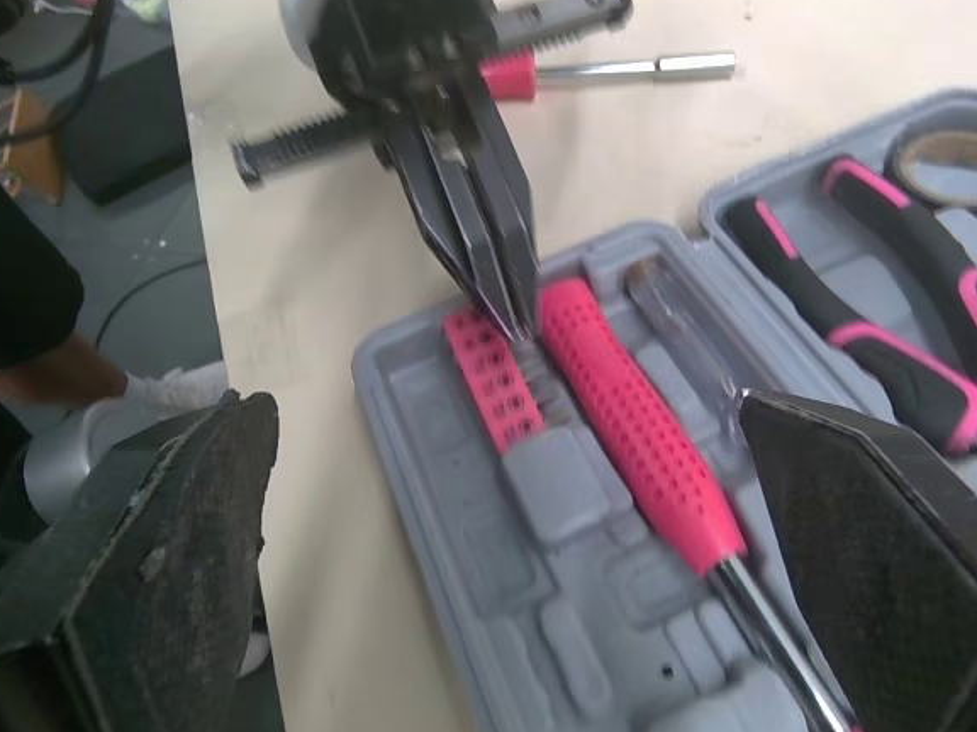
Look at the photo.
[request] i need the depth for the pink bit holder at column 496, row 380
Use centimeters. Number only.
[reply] 21.2
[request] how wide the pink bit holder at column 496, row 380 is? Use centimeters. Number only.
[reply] 1.6
